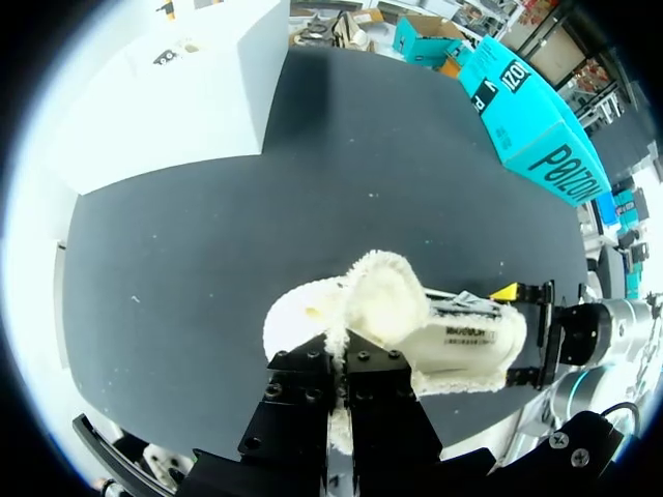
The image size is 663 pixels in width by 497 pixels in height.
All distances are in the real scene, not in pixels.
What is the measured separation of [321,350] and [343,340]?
1.2cm

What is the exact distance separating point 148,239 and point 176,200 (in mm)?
57

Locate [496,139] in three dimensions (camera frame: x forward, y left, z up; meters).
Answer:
(0.274, -0.287, 0.206)

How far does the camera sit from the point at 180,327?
0.560 feet

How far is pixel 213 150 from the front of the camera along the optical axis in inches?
7.57

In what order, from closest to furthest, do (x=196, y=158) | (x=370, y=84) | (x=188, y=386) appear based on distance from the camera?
1. (x=188, y=386)
2. (x=196, y=158)
3. (x=370, y=84)

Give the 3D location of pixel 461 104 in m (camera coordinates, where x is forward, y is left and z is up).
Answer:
(0.299, -0.242, 0.291)

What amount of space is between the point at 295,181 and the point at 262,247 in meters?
0.077

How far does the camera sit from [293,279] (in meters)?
0.197

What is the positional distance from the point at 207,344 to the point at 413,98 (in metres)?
0.436

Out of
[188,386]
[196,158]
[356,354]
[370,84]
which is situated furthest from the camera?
[370,84]

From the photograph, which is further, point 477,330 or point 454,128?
point 454,128

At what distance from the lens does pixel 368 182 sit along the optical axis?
22.7cm

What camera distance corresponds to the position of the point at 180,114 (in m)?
0.127

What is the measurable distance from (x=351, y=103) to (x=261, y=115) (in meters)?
0.134

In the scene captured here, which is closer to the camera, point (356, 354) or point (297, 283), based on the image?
point (356, 354)

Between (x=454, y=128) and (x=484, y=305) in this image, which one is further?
(x=454, y=128)

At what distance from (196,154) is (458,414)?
43.8cm

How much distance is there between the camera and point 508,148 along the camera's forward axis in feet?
0.830

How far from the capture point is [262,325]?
0.604 feet

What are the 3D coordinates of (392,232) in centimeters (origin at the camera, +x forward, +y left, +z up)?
(21.9, -5.7, 2.2)

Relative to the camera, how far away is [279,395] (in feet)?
0.213

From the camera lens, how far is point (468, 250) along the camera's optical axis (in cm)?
22.8
